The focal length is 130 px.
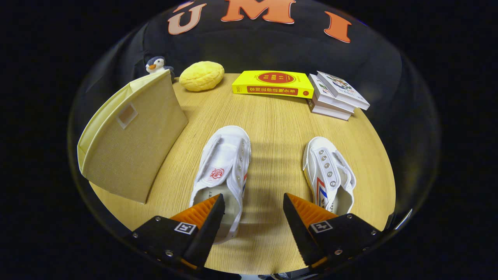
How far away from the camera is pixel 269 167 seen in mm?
237

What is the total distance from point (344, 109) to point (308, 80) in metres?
0.17

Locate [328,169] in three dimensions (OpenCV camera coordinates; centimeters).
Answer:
(11.8, 4.4, 17.2)

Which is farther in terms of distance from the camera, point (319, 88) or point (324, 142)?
point (319, 88)

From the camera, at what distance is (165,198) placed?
17.6 cm

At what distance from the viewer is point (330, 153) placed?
0.618 ft

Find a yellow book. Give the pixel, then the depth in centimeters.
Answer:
(273,83), 36.3 centimeters

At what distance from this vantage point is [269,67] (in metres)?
0.54

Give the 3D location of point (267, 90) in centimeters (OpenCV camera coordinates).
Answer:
(4.4, -20.2, 37.5)

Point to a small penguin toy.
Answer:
(156,64)

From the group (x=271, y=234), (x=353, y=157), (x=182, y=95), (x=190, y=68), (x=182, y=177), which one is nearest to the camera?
(x=271, y=234)

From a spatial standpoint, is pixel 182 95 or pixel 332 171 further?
pixel 182 95

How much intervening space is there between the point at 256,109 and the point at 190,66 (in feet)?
1.01

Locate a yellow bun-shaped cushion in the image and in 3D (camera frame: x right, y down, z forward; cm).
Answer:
(201, 76), at (-17.4, -26.9, 34.7)

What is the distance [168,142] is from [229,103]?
23.1 cm

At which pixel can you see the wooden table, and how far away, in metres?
(272, 124), 0.320 metres

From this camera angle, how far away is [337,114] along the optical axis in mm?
359

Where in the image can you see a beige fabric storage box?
(132,143)

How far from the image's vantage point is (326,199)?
0.14 metres

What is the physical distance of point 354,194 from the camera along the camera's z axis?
0.629 feet

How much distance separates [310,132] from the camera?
30.8 cm

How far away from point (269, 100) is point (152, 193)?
446mm
